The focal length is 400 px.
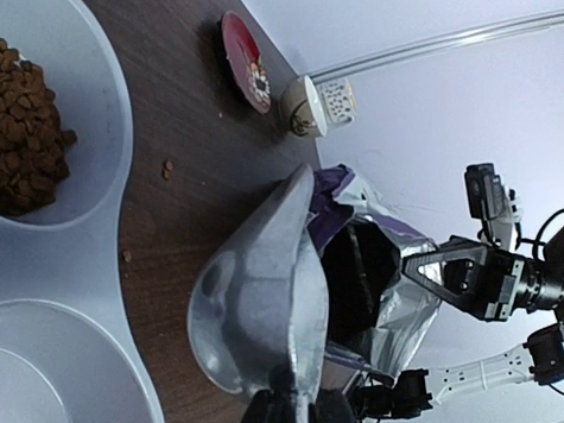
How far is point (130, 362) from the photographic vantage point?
0.16 m

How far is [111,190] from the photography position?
0.594ft

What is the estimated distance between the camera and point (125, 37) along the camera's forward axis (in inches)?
11.72

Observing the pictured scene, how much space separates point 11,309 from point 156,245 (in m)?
0.17

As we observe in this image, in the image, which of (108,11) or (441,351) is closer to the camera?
(108,11)

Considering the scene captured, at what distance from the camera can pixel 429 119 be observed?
944mm

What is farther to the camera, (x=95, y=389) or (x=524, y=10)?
(x=524, y=10)

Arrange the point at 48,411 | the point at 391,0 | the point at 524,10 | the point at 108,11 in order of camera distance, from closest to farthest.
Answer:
the point at 48,411 → the point at 108,11 → the point at 391,0 → the point at 524,10

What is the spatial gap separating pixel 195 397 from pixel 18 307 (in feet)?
0.64

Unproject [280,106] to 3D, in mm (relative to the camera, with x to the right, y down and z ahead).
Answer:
(-3, -188, 698)

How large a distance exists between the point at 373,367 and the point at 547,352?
0.42 metres

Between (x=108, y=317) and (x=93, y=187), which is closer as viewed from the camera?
(x=108, y=317)

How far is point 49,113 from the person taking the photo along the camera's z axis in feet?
0.56

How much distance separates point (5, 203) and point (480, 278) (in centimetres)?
37.3

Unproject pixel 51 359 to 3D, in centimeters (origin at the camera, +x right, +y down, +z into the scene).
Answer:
(-10.8, 6.9, 15.8)

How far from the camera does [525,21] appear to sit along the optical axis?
86.5 cm

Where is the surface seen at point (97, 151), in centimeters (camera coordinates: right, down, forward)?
(-9.7, -3.1, 19.5)

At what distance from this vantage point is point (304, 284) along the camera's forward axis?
10.0 cm

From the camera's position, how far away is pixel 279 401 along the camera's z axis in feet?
0.28

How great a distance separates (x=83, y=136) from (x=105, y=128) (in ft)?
0.04

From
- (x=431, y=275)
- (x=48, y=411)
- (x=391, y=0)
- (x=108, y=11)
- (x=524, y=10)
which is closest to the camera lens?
(x=48, y=411)

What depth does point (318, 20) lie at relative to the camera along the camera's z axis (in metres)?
0.80

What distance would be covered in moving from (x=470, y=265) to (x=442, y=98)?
0.72 meters
